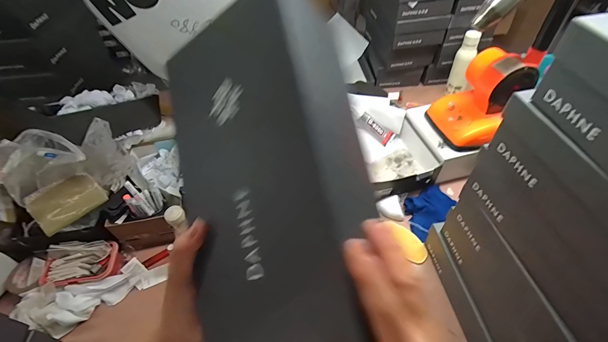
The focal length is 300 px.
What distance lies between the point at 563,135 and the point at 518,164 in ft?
0.262

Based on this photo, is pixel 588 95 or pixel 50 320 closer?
pixel 588 95

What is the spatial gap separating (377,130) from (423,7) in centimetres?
40.4

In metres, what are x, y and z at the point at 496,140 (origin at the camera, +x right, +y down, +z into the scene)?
(0.273, -0.044, 0.428)

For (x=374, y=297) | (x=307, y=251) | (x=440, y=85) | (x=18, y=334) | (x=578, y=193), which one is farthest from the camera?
(x=440, y=85)

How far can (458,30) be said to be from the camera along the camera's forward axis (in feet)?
3.312

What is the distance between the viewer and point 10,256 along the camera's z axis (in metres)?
0.704

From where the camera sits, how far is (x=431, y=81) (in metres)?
1.165

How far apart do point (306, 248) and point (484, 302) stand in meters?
0.391

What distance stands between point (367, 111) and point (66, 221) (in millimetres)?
868

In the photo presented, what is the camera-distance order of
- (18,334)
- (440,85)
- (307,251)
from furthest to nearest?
(440,85) > (18,334) > (307,251)

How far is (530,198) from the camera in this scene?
388mm

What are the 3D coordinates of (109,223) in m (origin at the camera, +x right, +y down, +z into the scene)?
(-0.460, 0.124, 0.713)

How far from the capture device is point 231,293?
0.400m

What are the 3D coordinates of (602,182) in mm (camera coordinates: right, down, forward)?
(292, 11, 295)

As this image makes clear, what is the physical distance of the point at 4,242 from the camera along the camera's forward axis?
2.281ft

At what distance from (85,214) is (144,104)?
1.022 ft

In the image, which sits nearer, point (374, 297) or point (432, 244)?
point (374, 297)

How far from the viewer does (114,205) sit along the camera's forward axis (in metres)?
0.729

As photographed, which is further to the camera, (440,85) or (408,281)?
(440,85)

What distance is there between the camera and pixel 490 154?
1.458ft

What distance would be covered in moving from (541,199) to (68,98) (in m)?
0.933

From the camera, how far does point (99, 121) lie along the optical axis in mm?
673
